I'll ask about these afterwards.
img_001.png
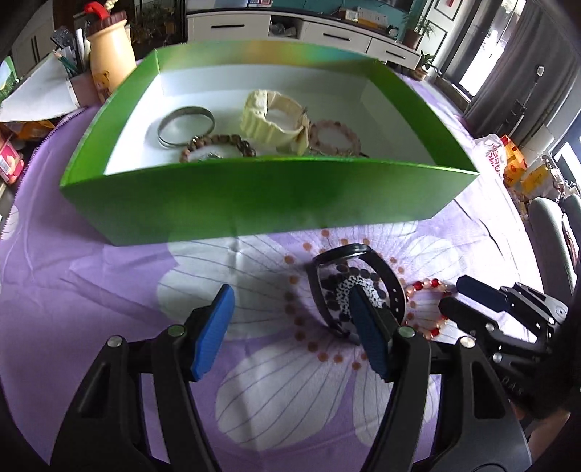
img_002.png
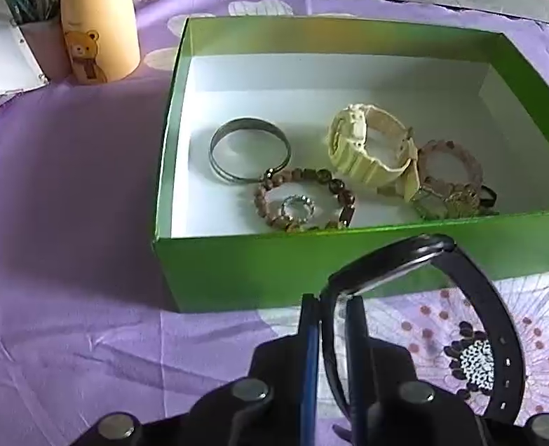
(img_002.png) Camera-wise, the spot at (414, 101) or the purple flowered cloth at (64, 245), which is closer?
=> The purple flowered cloth at (64, 245).
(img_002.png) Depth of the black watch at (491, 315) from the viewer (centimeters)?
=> Roughly 11.6 cm.
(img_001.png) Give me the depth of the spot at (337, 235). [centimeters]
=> Roughly 16.3 cm.
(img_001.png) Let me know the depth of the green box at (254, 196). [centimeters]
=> Roughly 10.9 cm.
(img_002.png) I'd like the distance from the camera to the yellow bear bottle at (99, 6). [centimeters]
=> Roughly 31.2 cm.
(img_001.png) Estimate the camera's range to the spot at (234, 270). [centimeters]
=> Roughly 13.8 cm.
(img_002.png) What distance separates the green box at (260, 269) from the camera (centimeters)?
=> Roughly 20.4 cm.
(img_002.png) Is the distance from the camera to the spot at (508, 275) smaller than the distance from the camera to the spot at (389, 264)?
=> No.
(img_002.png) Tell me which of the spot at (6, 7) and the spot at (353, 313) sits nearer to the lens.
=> The spot at (353, 313).
